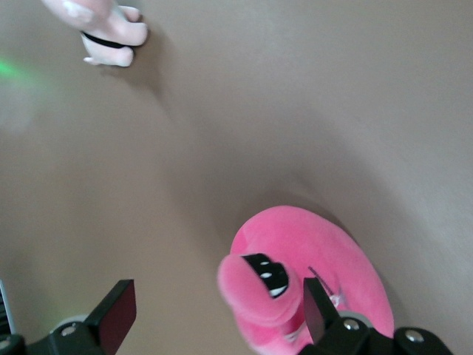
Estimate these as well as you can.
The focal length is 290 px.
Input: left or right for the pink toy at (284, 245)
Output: Right
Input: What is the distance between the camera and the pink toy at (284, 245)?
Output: About 25.3 cm
